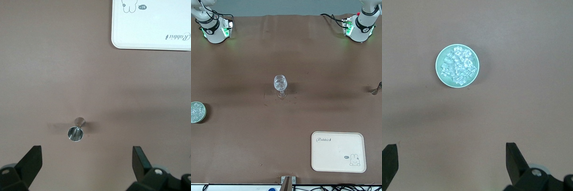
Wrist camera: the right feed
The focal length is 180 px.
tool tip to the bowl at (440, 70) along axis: 0.426m
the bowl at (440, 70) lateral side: Left
